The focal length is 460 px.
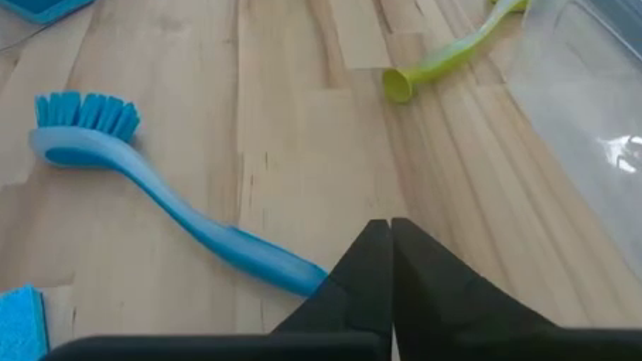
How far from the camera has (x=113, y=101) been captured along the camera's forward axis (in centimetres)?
32.2

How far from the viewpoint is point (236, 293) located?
0.267 metres

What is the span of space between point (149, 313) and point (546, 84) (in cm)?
31.4

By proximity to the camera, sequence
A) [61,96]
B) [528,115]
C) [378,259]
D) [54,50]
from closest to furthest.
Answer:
[378,259]
[61,96]
[528,115]
[54,50]

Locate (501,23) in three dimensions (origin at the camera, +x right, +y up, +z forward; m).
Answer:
(0.184, 0.160, 0.449)

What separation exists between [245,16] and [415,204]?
265 mm

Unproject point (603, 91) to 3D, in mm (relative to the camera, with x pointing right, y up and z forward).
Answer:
(181, 57, 280)

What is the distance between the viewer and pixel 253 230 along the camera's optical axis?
295 millimetres

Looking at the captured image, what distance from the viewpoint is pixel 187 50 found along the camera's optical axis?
41.1 centimetres

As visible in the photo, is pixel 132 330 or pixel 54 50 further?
pixel 54 50

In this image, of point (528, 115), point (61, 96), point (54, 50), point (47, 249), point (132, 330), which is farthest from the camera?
point (54, 50)

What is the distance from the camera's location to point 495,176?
0.325 metres

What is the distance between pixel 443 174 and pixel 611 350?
0.976 feet

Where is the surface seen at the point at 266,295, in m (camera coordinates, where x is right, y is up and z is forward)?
(-0.031, -0.065, 0.267)

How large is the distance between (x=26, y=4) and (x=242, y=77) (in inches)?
8.79

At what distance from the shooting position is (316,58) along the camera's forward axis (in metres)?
0.407

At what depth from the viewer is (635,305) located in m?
0.266

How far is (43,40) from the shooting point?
0.417 metres

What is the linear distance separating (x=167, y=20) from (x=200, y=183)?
208 millimetres

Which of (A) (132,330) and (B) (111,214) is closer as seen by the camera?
(A) (132,330)

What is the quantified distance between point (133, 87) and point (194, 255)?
0.172 metres

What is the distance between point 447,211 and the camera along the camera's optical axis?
0.305 metres

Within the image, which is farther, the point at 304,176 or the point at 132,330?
the point at 304,176
